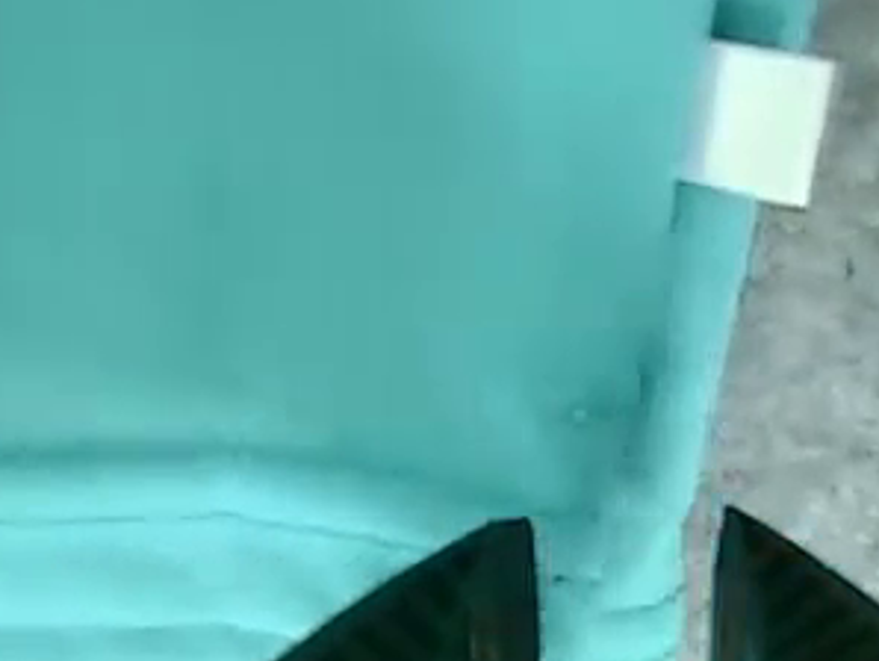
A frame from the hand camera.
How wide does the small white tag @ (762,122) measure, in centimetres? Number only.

1.2

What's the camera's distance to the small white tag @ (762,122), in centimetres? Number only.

12.5

